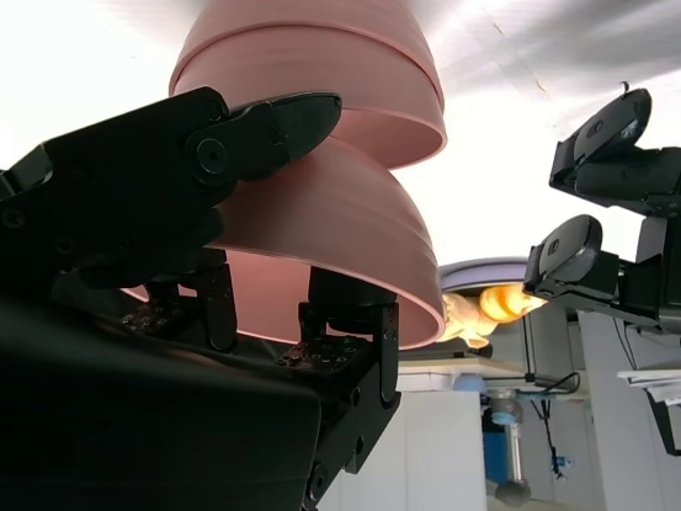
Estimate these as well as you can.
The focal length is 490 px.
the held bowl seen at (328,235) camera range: 12.0 cm
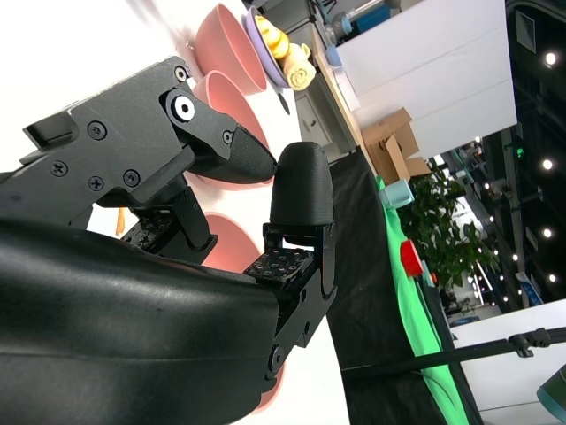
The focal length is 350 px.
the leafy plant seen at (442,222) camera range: 362.8 cm
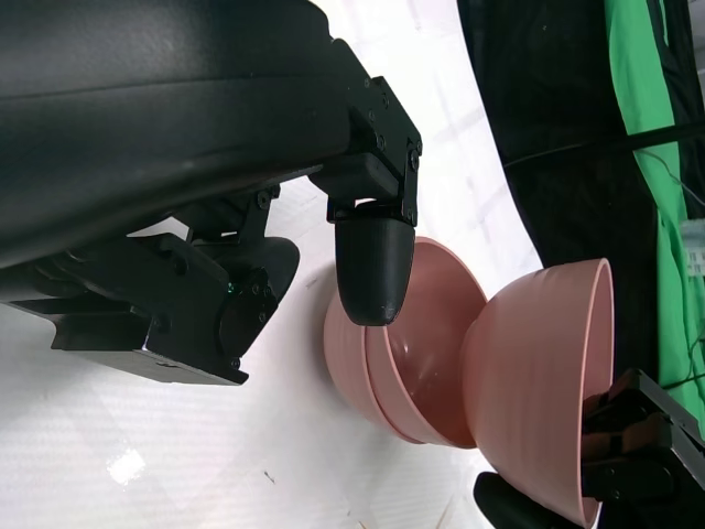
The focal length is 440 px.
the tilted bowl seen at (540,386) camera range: 17.4 cm
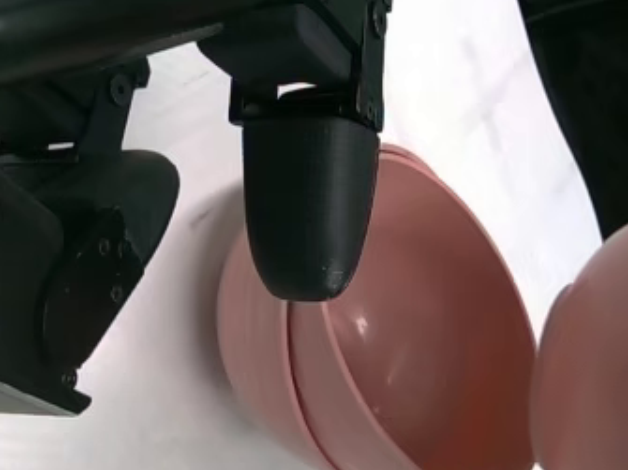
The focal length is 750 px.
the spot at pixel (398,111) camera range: 38.9 cm
